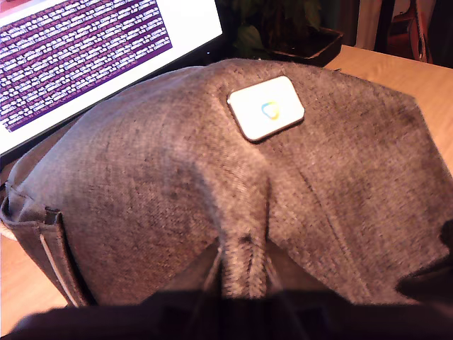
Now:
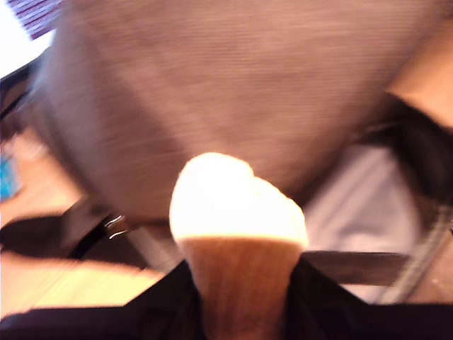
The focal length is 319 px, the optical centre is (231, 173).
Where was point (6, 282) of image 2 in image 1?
out of view
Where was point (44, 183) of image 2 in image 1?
[21, 271]
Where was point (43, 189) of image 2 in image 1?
[19, 279]
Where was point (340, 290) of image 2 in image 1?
on the gripper
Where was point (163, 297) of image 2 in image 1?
on the gripper
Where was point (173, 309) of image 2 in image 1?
on the gripper
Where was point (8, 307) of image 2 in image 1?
out of view
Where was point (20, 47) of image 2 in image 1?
[8, 133]
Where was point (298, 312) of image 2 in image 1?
on the gripper
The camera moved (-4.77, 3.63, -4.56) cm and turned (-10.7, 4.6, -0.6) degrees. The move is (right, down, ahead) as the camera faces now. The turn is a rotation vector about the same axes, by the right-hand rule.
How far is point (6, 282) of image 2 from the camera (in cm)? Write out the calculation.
Match in image 1: out of view, so can't triangulate
Depth by eye ≈ 40.4 cm
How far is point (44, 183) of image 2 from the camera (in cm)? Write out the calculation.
Match in image 1: (21, 271)
Lens distortion: small
Without the rotation = (21, 271) rotated by (10.7, -4.6, 0.6) degrees = (-9, 210)
Parallax in x = -9 - 44 = -53 px
Pixels from centre = -9 - 231 = -240 px
Depth = (focal length × move right - pixels from centre × move ahead) / parallax = (319 × (-4.77) - (-240) × (-4.56)) / (-53) = (-1521.63 - 1094.4) / (-53) = -2616.03 / (-53) = 49.4 cm
